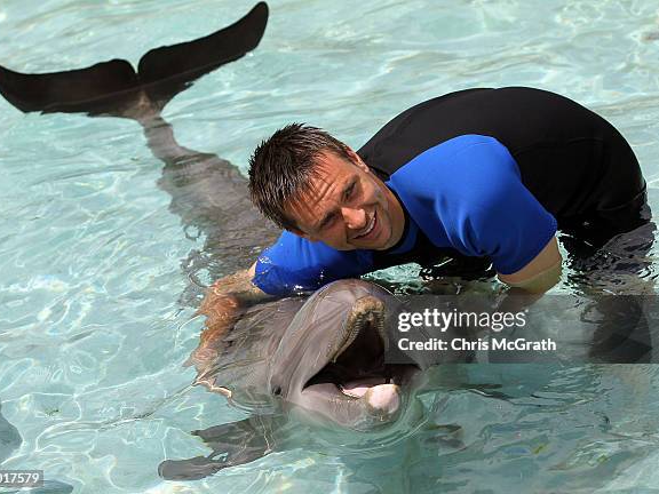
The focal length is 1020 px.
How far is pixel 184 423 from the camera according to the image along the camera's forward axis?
3974 mm

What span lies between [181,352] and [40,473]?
0.81m

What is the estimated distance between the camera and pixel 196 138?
20.3 feet

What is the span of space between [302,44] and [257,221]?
8.61 ft

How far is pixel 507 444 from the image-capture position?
3.65 meters

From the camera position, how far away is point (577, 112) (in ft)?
11.7

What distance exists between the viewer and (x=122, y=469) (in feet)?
12.6

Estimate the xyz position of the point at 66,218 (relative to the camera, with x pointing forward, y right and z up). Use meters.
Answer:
(5.56, -1.44, 0.15)

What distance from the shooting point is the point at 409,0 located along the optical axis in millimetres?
7438

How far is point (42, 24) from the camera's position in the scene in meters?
8.15

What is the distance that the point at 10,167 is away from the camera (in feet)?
20.3

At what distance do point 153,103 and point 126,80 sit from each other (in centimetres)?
21

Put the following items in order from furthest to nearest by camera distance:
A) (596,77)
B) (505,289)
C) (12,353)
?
(596,77)
(12,353)
(505,289)

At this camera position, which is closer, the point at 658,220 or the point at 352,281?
the point at 352,281

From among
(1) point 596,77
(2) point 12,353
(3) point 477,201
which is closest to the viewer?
(3) point 477,201

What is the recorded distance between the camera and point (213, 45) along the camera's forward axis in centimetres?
609

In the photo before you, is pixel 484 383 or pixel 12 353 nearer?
pixel 484 383

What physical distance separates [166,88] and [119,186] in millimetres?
747

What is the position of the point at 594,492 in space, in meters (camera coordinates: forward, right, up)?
(3.37, 0.88, -0.81)

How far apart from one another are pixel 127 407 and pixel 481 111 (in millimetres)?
1870

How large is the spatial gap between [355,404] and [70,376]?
185 cm

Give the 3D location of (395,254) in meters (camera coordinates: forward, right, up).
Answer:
(3.53, 0.23, -0.03)

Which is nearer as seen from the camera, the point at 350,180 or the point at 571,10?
the point at 350,180
